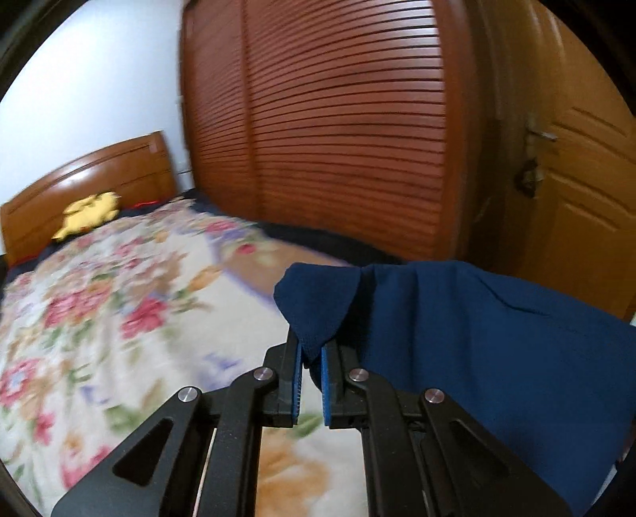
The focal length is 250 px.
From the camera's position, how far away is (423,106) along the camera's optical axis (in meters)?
0.364

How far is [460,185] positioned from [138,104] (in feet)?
6.177

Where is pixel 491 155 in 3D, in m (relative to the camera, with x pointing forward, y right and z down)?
(0.499, 0.504, -0.316)

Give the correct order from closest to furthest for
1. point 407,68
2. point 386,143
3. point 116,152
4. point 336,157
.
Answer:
point 407,68
point 386,143
point 336,157
point 116,152

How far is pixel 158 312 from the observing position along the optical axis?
0.451 m

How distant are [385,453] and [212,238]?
67.1 cm

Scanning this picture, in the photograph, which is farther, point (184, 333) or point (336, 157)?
point (336, 157)

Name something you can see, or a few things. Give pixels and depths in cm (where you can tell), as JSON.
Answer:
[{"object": "yellow plush toy", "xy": [90, 213]}, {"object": "wooden door", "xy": [588, 199]}, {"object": "floral cover", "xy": [119, 310], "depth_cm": 46.0}, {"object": "wooden headboard", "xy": [99, 175]}, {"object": "louvred wooden wardrobe", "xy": [342, 131], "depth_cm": 52.6}, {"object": "navy blue garment", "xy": [457, 342]}]

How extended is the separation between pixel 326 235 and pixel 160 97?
1.658 metres

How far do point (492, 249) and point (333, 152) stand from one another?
0.715m

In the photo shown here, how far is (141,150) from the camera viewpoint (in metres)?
1.213

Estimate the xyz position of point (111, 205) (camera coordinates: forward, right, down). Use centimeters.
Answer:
(103.8, -115.4, -35.9)

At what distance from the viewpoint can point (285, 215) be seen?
819 millimetres

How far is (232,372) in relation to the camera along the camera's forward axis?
0.332 metres

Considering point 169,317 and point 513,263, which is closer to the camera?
point 169,317

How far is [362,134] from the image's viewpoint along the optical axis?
49.5 cm

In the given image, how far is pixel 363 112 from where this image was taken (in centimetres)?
46.1

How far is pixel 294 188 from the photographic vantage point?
736 mm
